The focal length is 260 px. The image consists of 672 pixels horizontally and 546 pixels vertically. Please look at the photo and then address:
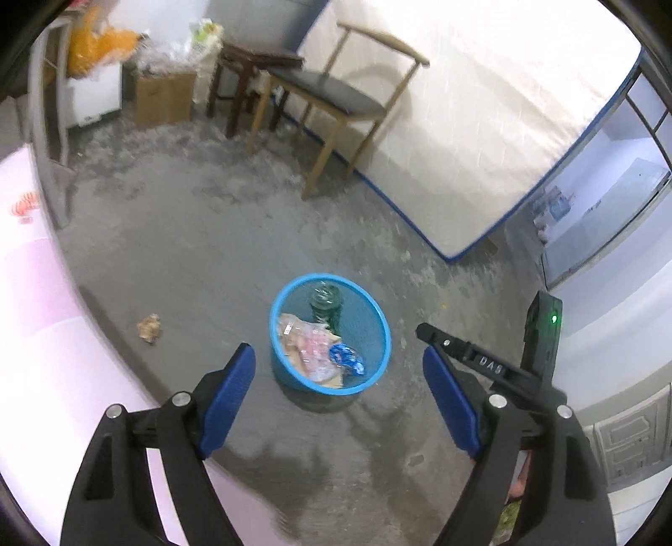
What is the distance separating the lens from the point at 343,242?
92.2 centimetres

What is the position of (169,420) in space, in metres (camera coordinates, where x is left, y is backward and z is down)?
(0.053, -0.060, 0.044)

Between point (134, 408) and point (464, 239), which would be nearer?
point (134, 408)

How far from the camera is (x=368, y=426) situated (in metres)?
0.607

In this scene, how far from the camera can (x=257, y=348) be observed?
1.967ft

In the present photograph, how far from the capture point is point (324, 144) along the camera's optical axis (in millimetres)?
1236

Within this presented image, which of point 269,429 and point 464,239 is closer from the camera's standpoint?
point 269,429

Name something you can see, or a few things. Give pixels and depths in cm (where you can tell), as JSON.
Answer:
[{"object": "crumpled paper scrap", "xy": [149, 329], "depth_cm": 48.2}, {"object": "green bottle", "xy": [324, 303], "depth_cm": 50.0}, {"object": "round blue mesh basket", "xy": [380, 324]}, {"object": "cardboard box", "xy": [162, 101], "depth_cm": 74.8}, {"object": "blue wrapper", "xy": [347, 357], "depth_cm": 47.8}, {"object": "wooden chair", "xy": [336, 90], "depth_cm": 73.0}]

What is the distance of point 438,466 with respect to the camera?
60.8cm

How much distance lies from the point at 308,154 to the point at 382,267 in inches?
26.75

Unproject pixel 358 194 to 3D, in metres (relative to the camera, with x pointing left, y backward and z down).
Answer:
(-0.104, -1.132, -0.400)

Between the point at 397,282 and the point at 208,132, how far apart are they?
1.080m

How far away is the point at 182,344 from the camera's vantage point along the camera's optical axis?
1.700 ft

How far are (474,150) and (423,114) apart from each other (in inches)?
10.34

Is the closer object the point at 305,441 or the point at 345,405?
the point at 305,441

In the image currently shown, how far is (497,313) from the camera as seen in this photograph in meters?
1.169

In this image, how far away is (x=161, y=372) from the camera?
1.509 feet

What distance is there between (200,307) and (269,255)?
0.264 m
